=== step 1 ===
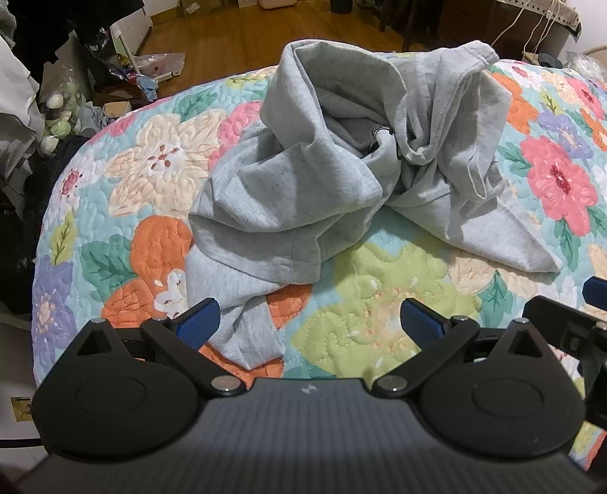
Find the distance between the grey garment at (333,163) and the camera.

About 16.4 cm

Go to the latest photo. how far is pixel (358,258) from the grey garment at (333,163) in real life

About 9.6 cm

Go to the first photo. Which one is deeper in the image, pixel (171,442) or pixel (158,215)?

Pixel (158,215)

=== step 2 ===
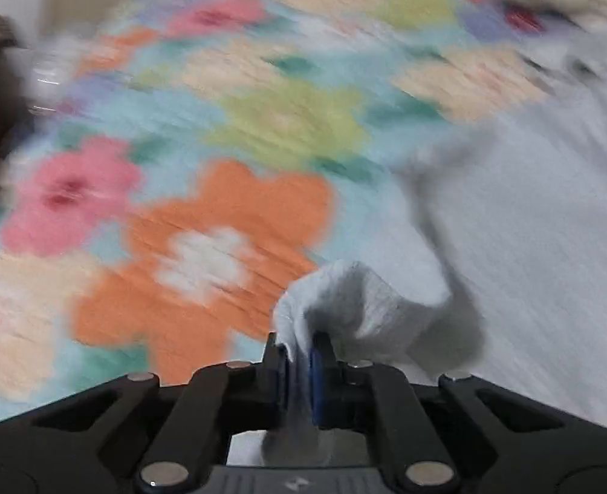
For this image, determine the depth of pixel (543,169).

About 28.0 cm

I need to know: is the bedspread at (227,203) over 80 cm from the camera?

No

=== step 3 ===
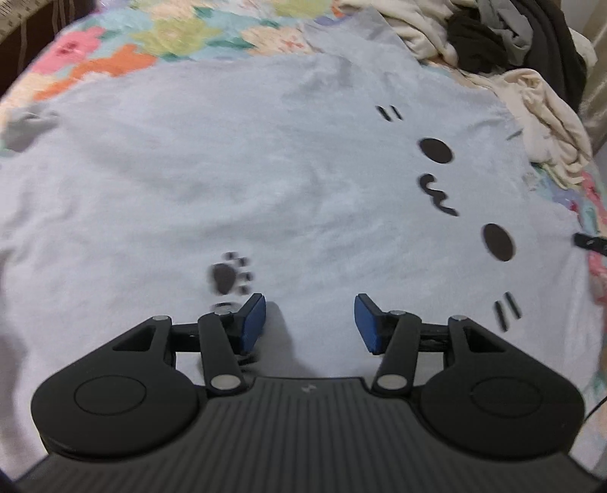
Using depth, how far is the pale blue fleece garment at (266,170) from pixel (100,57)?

About 35.5 cm

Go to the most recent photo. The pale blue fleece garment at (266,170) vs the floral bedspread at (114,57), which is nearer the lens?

The pale blue fleece garment

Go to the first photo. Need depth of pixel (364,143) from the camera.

About 22.7 cm

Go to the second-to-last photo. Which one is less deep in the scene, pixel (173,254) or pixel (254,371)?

Pixel (254,371)

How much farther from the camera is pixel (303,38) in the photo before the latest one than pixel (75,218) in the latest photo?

32.1 cm

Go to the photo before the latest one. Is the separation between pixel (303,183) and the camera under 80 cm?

Yes

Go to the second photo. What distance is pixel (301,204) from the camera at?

About 30.9 cm

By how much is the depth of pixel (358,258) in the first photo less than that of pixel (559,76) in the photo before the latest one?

11.2 cm

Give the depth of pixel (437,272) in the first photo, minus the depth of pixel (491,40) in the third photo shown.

-16.9 cm

